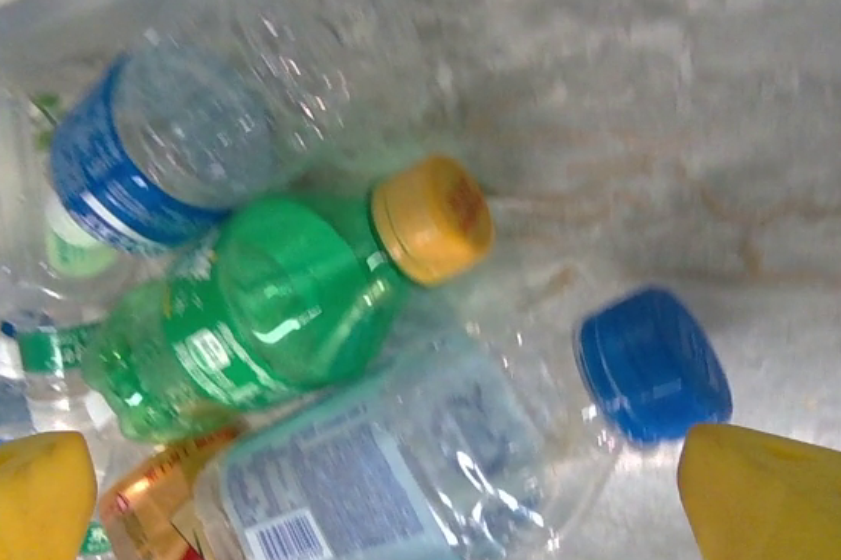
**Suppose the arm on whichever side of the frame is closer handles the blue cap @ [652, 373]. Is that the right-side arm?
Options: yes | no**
yes

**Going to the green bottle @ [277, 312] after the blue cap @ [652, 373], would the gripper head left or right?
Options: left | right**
left

